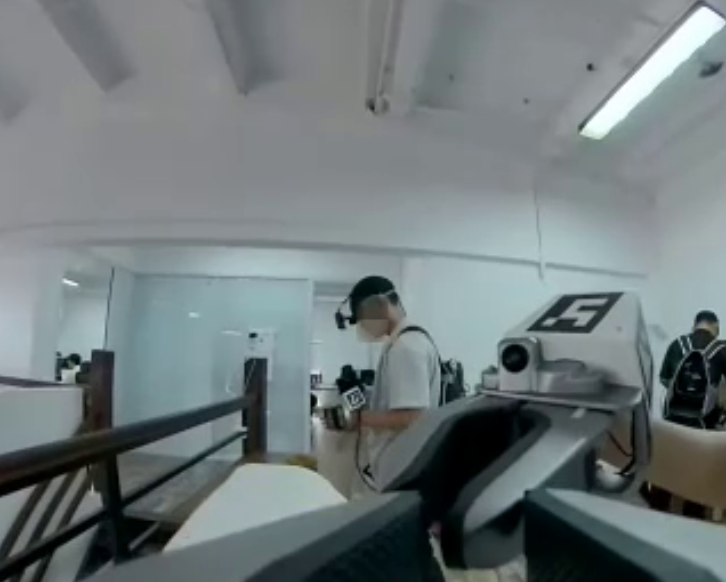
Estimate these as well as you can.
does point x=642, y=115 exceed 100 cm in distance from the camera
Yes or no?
Yes.
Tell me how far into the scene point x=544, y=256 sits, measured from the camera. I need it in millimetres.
The camera is 2721 mm from point x=544, y=256.
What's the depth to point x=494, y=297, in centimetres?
It's roughly 281.5 cm from the lens.
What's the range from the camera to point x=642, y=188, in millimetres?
The camera is 2800 mm from point x=642, y=188.
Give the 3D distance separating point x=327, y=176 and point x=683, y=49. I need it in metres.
~2.650 m
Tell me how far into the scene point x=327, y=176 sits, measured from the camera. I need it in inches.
115.6 in, roughly.
